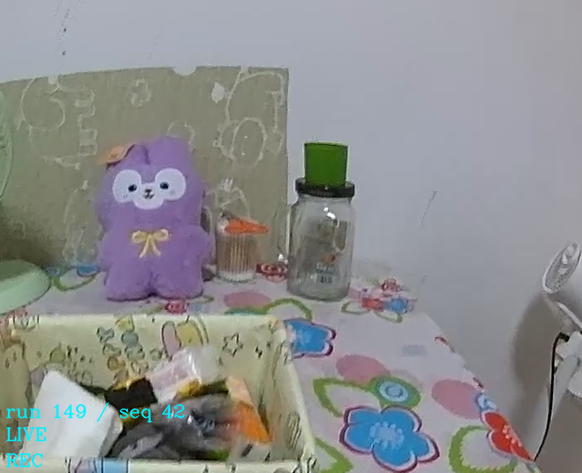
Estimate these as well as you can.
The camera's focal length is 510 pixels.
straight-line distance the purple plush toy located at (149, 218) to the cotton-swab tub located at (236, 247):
0.121 m
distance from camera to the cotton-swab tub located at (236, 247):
0.652 m
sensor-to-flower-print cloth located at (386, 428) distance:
0.384 m
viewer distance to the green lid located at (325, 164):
0.590 m
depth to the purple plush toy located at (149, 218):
0.589 m
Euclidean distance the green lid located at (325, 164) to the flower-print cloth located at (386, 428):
0.311 m
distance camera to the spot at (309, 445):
0.211 m
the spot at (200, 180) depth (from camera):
0.650 m
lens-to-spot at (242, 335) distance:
0.333 m
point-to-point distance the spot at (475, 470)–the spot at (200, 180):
0.468 m
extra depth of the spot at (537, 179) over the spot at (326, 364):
0.310 m
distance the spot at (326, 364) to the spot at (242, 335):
0.166 m
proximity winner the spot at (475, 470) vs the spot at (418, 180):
the spot at (475, 470)
